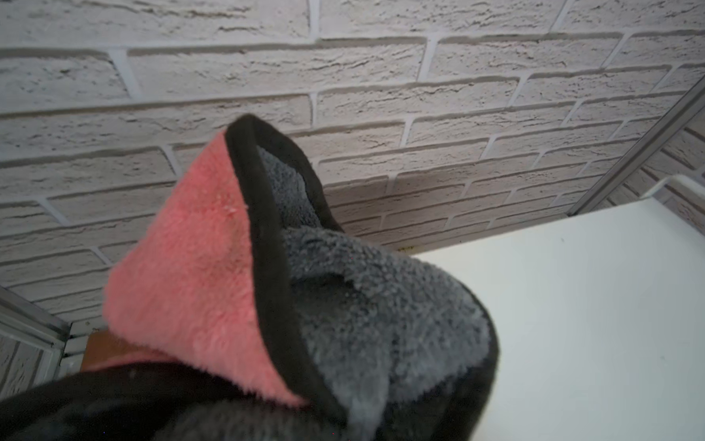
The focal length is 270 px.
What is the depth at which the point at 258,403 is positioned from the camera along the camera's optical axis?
0.049 meters

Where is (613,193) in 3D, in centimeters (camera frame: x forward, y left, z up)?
(64.2, -60.6, 5.9)

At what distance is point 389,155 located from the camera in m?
0.408

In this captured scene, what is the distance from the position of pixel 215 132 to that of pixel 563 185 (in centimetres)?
68.9

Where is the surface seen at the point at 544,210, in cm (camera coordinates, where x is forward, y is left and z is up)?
(66.4, -46.4, 2.2)

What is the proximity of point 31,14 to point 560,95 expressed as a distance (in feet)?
1.981

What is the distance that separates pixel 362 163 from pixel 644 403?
34.1 centimetres

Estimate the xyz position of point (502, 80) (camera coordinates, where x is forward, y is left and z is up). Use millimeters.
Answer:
(374, -205, 179)

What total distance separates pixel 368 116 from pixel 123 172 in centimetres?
30.0

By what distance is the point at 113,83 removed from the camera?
23.6cm

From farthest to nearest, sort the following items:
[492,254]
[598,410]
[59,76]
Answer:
1. [59,76]
2. [492,254]
3. [598,410]

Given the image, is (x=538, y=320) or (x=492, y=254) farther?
(x=492, y=254)

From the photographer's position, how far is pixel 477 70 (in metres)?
0.352

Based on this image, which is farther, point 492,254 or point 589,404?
point 492,254

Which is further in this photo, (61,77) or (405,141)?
(405,141)

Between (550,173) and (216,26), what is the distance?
619 mm

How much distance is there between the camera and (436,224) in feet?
1.933

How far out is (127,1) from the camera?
0.667ft

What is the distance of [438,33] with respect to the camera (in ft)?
0.995

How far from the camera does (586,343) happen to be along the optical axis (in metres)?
0.143

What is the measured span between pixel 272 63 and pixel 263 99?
36 millimetres

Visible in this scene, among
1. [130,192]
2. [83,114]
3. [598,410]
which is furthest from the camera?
[130,192]

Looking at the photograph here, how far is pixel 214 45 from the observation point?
24.2 cm
